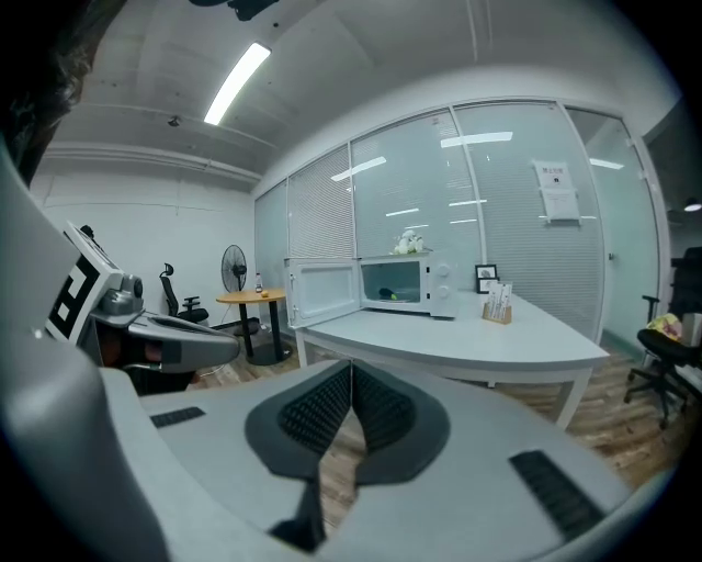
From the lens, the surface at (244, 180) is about 243.3 centimeters away.
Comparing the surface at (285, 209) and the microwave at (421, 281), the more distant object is the surface at (285, 209).
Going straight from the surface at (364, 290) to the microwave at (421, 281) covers 28.7 centimeters.
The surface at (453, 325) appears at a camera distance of 49.8 centimeters.
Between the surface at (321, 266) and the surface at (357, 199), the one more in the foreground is the surface at (321, 266).
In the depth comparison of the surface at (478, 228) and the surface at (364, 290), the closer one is the surface at (364, 290).
